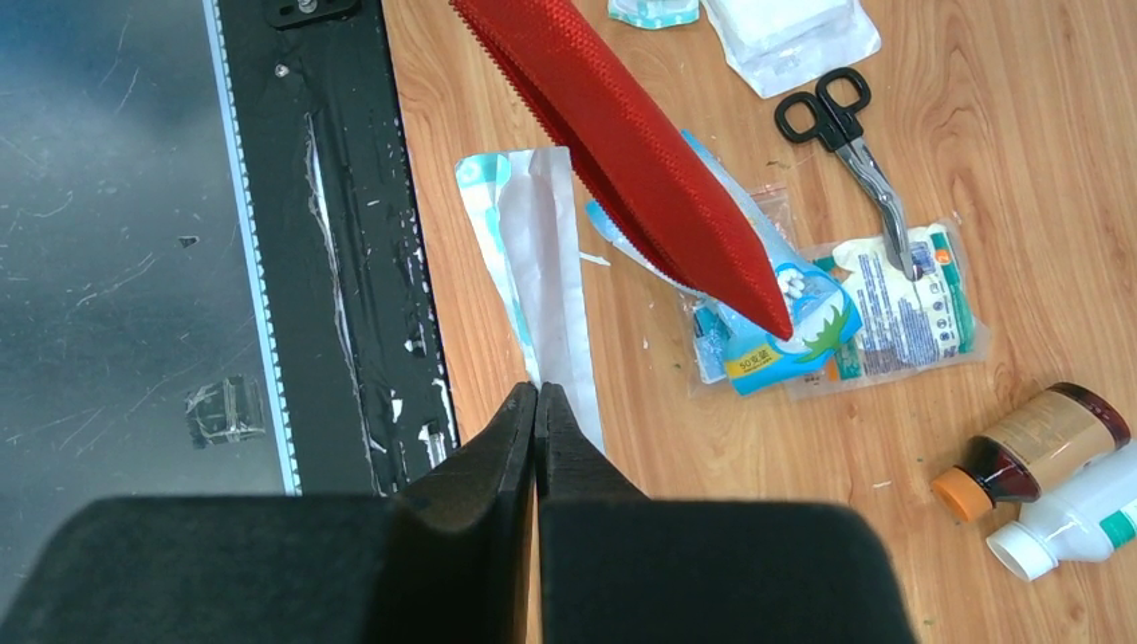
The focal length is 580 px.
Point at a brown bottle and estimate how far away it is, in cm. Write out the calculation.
Location: (1063, 430)
Endpoints: (945, 503), (1106, 404)
Size in the image = √((1106 − 945)² + (503 − 404)²) = 189 px
Physical size ≈ 10.2 cm
Distance from the camera = focal length × physical size ÷ size in the image = 580 × 10.2 ÷ 189 = 31.3 cm
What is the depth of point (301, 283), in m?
0.41
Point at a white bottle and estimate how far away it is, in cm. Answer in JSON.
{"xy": [1075, 523], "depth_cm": 32.2}
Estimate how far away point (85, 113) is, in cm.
42.9
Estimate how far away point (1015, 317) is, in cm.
36.7
